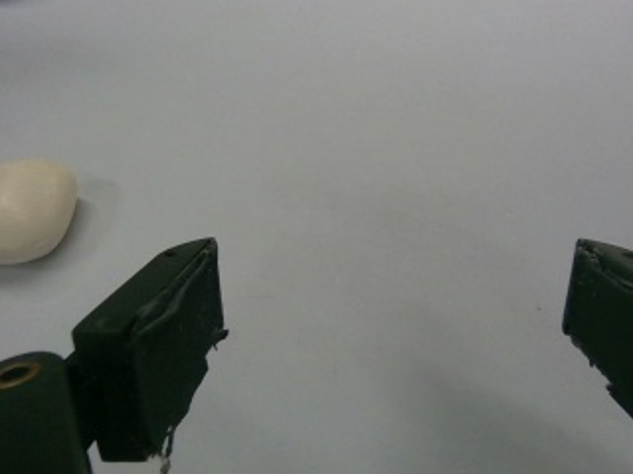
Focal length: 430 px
(1) Is the spot at x=517, y=247 less than 0.33 m from the camera?
[A] No
[B] Yes
Solution: B
(2) Could you check if the spot at x=127, y=113 is closer to the camera than 0.61 m?
[A] Yes
[B] No
Solution: A
(3) Is the spot at x=471, y=184 less than 0.078 m from the camera?
[A] Yes
[B] No
Solution: B
(4) Judging from the image, how far is the spot at x=119, y=32 from the spot at x=471, y=184?
[A] 0.142 m
[B] 0.072 m
[C] 0.279 m
[D] 0.037 m
Solution: C
(5) what's the gap in depth from the spot at x=194, y=407 to the spot at x=149, y=145
[A] 0.031 m
[B] 0.149 m
[C] 0.088 m
[D] 0.052 m
Solution: C
(6) how far behind the spot at x=105, y=95, depth-wise, is the spot at x=119, y=32?
[A] 0.025 m
[B] 0.052 m
[C] 0.036 m
Solution: B
